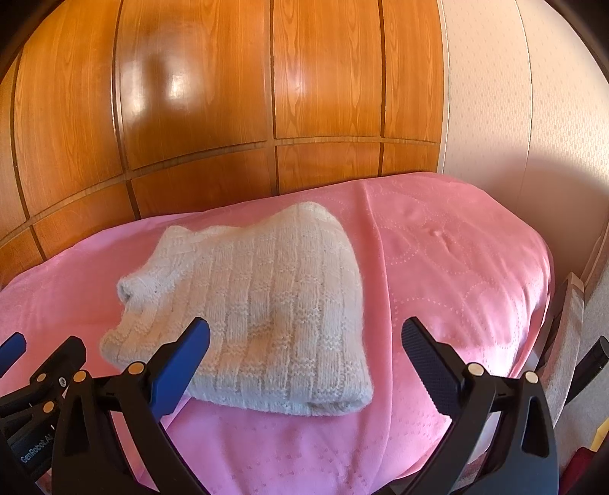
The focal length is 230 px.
Q: At which pixel can you see a bed, and how far away, in centimeters?
A: <476, 267>, 33.2 cm
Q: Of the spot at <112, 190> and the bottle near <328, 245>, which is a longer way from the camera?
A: not visible
